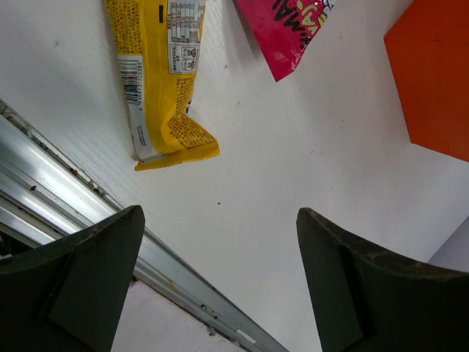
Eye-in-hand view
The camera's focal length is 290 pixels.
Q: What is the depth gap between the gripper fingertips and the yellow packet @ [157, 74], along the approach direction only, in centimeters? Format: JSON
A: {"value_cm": 8.4}
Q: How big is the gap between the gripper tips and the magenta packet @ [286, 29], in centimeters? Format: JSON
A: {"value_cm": 15.3}
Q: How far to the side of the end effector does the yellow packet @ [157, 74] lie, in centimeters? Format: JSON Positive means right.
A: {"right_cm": -4.0}
